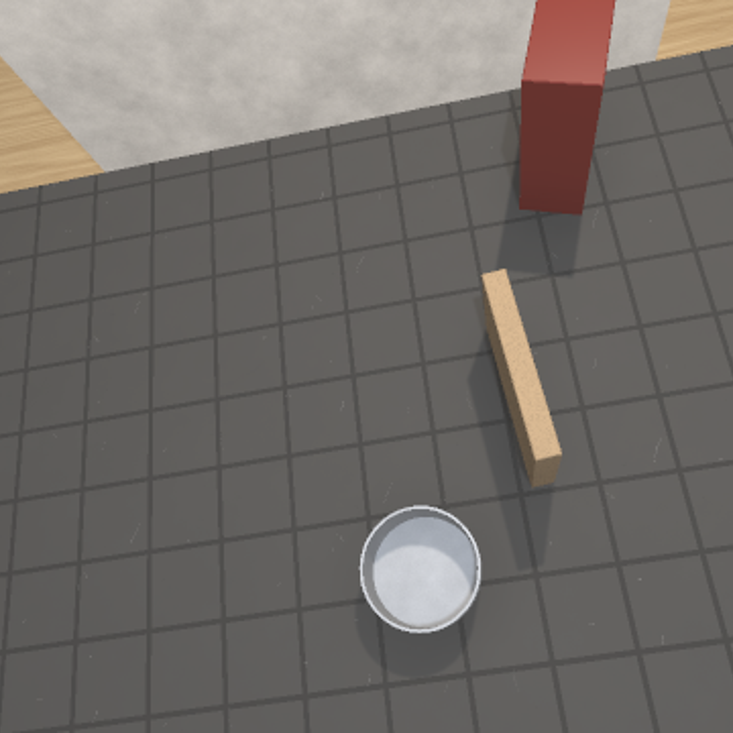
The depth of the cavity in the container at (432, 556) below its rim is 3 centimetres.
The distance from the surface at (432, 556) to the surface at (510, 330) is 17 centimetres.
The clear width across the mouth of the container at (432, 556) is 8 centimetres.
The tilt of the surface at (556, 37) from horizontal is 0 deg.
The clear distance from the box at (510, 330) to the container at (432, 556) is 6 centimetres.
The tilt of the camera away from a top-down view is 23 deg.
